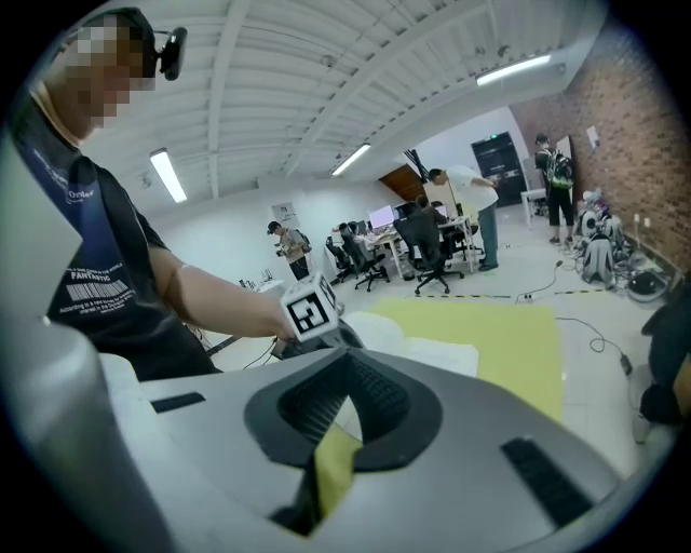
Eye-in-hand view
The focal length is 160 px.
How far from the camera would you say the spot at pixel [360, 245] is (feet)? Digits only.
8.8

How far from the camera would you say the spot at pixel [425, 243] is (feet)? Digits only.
5.8

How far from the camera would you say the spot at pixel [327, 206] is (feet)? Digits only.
13.4

